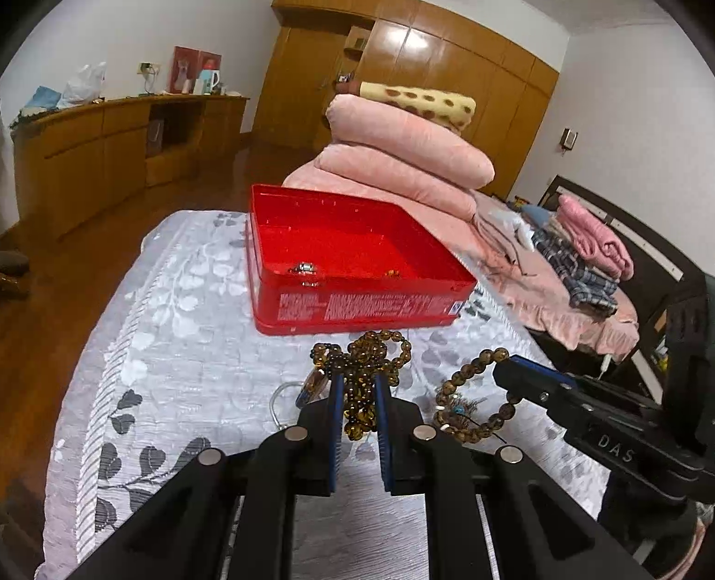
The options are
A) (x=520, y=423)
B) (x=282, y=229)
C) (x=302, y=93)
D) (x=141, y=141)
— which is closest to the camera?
(x=520, y=423)

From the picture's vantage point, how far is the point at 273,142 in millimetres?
3426

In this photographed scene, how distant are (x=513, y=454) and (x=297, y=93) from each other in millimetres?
4072

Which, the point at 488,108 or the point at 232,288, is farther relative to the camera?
the point at 488,108

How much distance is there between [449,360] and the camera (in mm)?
294

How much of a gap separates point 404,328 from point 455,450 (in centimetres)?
24.8

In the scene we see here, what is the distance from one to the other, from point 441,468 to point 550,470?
26.1cm

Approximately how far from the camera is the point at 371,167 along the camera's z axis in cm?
93.1

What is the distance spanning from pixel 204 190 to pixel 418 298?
1.808m

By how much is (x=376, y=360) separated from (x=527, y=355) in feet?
1.081

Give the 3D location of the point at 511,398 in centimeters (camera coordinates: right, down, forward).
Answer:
(9.7, 6.7, 14.9)

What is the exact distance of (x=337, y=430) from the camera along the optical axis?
0.256ft

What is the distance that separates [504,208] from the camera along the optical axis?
6.279 feet

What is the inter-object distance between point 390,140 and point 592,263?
2.995ft

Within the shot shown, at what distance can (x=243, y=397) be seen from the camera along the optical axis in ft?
0.620

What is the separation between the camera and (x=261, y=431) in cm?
17.2

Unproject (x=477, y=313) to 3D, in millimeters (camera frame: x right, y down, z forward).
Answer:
(179, 34, 396)

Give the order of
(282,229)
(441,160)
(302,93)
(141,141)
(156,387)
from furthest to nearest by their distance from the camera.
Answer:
(302,93) → (141,141) → (441,160) → (282,229) → (156,387)

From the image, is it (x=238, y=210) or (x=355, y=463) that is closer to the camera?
(x=355, y=463)

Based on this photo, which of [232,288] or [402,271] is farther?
[402,271]

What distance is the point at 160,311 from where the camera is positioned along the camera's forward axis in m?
0.220

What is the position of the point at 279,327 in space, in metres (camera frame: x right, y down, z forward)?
(-0.069, 0.033, 0.243)

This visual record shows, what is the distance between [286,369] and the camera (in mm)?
224
